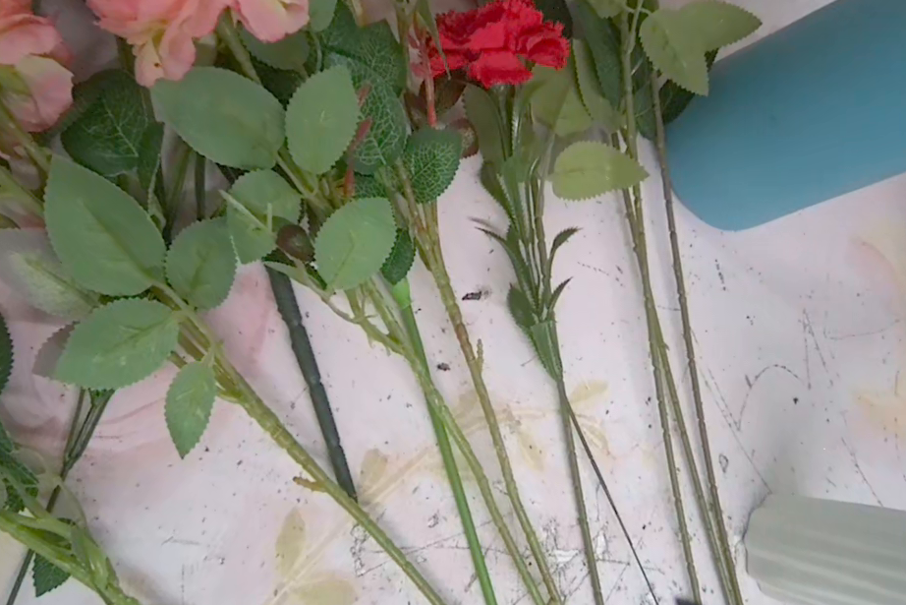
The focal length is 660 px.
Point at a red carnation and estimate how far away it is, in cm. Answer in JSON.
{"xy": [499, 39], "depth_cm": 30.9}
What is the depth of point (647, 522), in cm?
37.5
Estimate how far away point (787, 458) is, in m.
0.43
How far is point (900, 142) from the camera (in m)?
0.31
